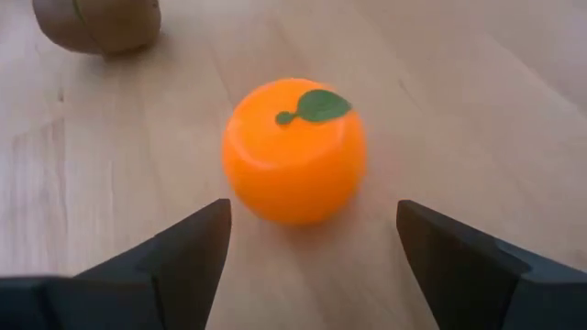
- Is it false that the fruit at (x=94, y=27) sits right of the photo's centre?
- yes
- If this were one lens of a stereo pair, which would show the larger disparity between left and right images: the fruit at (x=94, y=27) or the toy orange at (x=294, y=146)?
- the toy orange
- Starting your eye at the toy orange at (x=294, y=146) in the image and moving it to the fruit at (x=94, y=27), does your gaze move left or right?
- left
